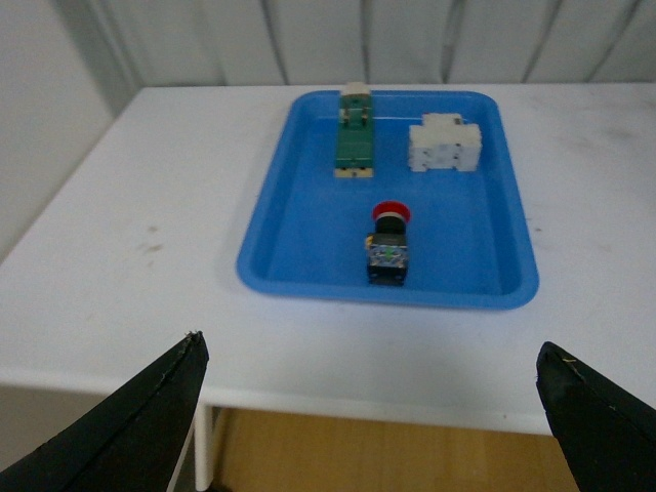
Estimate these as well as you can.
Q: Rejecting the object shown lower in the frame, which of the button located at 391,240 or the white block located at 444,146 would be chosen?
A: the white block
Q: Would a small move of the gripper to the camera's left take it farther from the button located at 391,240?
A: yes
